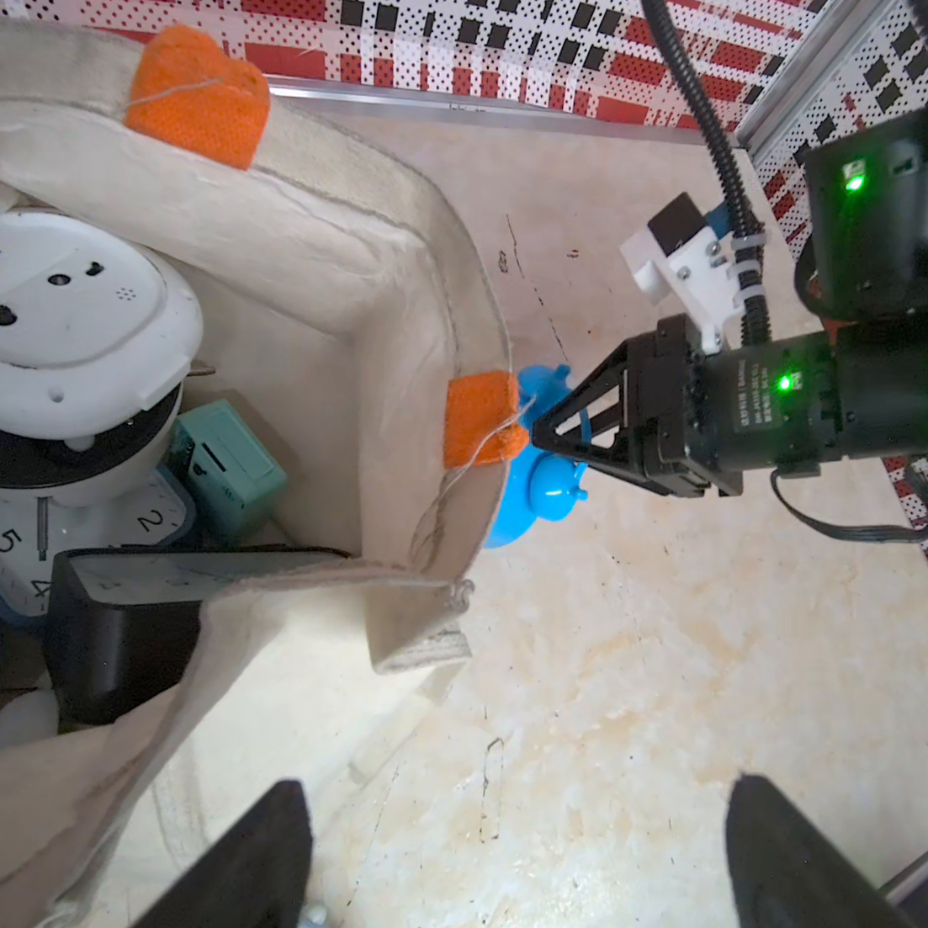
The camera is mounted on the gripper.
Prompt: Figure out the distance from the fingertips to the white round clock located at (34,313). A rough figure will do.
Response: 10 inches.

Prompt: wrist view, fingers at the cream canvas bag located at (314,227), up or down?
Response: Up.

Prompt: Is the cream canvas bag located at (314,227) left or right of the robot hand?
Response: Left.

Prompt: After going 18 inches forward, am I still short of the cream canvas bag located at (314,227)? (Y/N)
Response: N.

